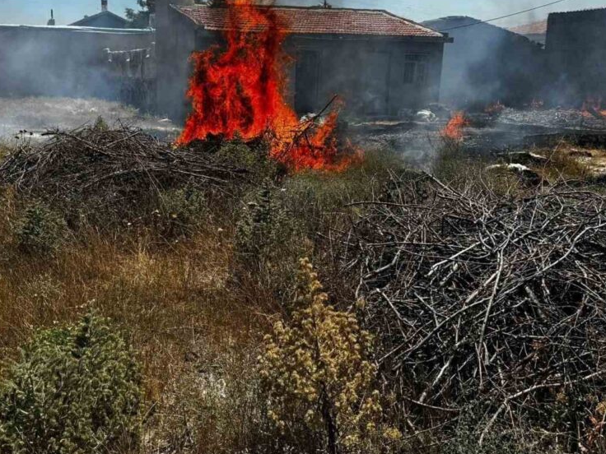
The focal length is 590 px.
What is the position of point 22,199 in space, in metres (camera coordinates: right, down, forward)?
(-3.31, -0.32, 6.69)

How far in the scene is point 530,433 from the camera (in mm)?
3054

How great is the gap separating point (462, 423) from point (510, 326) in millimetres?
917

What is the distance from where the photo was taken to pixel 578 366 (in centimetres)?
348

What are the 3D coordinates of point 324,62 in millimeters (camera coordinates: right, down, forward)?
(904, -7005, 25104)

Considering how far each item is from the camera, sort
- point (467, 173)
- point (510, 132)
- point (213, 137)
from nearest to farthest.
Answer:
point (467, 173) → point (213, 137) → point (510, 132)

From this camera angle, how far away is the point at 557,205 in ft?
16.4

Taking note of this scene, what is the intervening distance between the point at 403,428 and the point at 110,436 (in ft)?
5.06

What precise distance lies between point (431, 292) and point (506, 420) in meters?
1.01

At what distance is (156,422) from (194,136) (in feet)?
37.1

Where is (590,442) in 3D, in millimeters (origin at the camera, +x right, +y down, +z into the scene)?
(1375, 1037, 2995)

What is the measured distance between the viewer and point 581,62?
1442 inches

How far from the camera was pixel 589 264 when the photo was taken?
408 cm

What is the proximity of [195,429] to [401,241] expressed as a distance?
84.6 inches

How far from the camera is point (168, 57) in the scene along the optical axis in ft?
81.5

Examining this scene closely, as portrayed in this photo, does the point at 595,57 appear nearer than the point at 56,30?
No

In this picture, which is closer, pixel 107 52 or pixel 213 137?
pixel 213 137

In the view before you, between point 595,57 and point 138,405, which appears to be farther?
point 595,57

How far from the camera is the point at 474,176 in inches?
278

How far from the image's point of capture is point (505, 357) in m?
3.61

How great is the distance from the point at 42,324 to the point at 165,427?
1.47 meters

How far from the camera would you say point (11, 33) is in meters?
27.6

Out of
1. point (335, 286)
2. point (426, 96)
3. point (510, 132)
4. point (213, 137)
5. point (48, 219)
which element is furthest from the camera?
point (426, 96)
